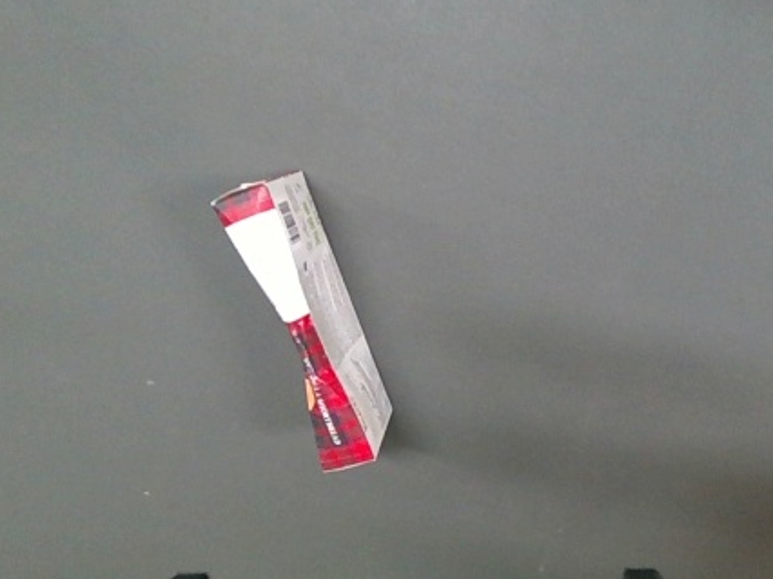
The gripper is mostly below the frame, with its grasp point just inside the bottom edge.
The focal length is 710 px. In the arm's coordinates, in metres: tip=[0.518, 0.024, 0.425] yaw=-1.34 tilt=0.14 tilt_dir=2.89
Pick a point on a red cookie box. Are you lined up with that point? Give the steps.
Red cookie box: at (302, 320)
Spot straight below the gripper: (480, 266)
Offset right in the image ≈ -0.118 m
Offset up in the image ≈ -0.020 m
Image right, in the arm's axes = (cos(yaw), sin(yaw)) = (cos(-1.34), sin(-1.34)) = (0.229, -0.973)
Image up, in the arm's axes = (-sin(yaw), cos(yaw)) = (0.973, 0.229)
Move = offset right * image right + offset up * image up = -0.118 * (0.229, -0.973) + (-0.020) * (0.973, 0.229) = (-0.046, 0.110) m
Target = tip + move = (0.518, 0.024) + (-0.046, 0.110) = (0.472, 0.134) m
Length of the move = sqrt((-0.046)^2 + 0.110^2) = 0.119 m
Lined up (within 0.02 m)? 0.119 >= 0.02, so no
